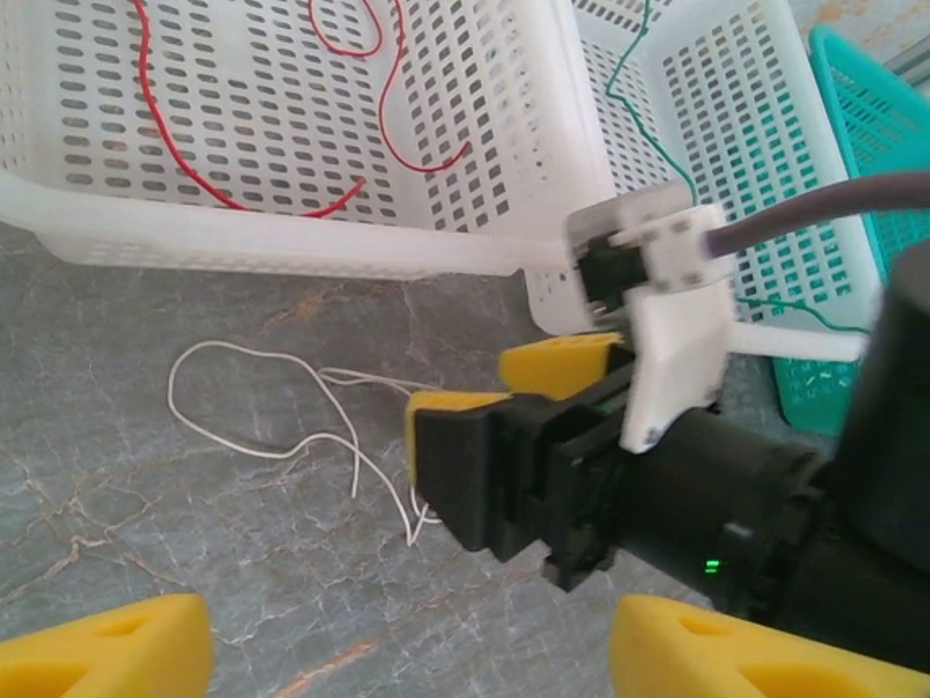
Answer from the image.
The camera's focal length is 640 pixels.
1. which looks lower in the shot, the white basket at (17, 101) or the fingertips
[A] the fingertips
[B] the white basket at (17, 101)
[A] the fingertips
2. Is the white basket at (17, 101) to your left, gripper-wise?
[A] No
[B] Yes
[B] Yes
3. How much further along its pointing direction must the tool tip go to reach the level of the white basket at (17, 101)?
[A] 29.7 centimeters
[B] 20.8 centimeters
[B] 20.8 centimeters
